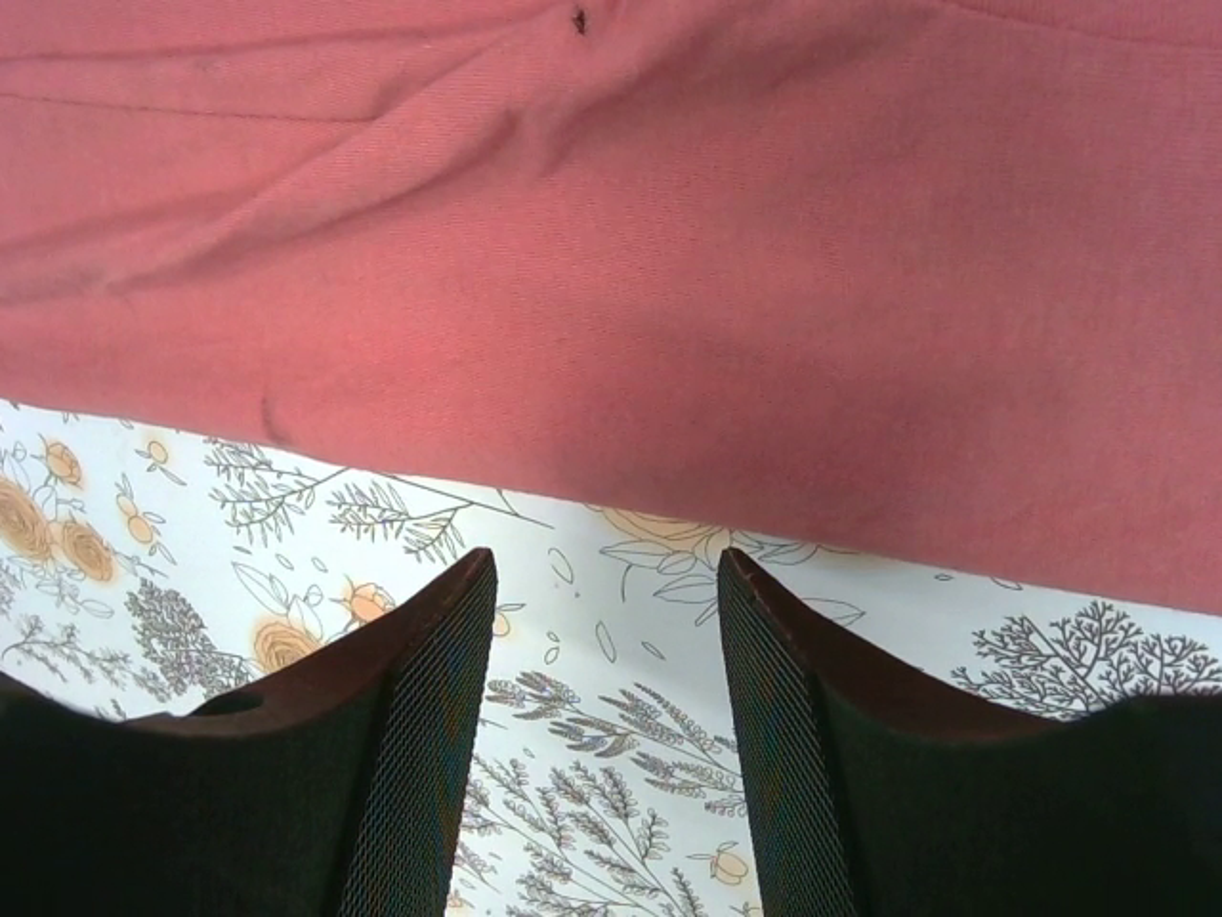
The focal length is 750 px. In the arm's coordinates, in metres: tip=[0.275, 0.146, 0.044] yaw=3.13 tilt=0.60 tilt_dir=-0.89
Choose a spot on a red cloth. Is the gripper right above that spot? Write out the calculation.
Red cloth: at (850, 272)
Where the gripper would land: (660, 498)
Gap right in the image ≈ 0.036 m
Gap up in the image ≈ 0.054 m
Image right, in the arm's axes = (cos(yaw), sin(yaw)) = (cos(3.13), sin(3.13)) = (-1.000, 0.012)
Image up, in the arm's axes = (-sin(yaw), cos(yaw)) = (-0.012, -1.000)
Move = gap right × image right + gap up × image up = 0.036 × (-1.000, 0.012) + 0.054 × (-0.012, -1.000) = (-0.037, -0.054) m
New position = tip + move = (0.275, 0.146) + (-0.037, -0.054) = (0.238, 0.092) m
Distance to move = √((-0.037)² + (-0.054)²) = 0.065 m
Lined up (within 0.02 m)? 0.065 ≥ 0.02, so no
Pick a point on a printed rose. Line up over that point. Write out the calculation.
Printed rose: at (23, 524)
Where the gripper would land: (660, 498)
Gap right in the image ≈ -0.277 m
Gap up in the image ≈ -0.067 m
Image right, in the arm's axes = (cos(yaw), sin(yaw)) = (cos(3.13), sin(3.13)) = (-1.000, 0.012)
Image up, in the arm's axes = (-sin(yaw), cos(yaw)) = (-0.012, -1.000)
Move = gap right × image right + gap up × image up = -0.277 × (-1.000, 0.012) + (-0.067) × (-0.012, -1.000) = (0.278, 0.064) m
New position = tip + move = (0.275, 0.146) + (0.278, 0.064) = (0.553, 0.210) m
Distance to move = √(0.278² + 0.064²) = 0.285 m
Lined up already (within 0.02 m)? 0.285 ≥ 0.02, so no
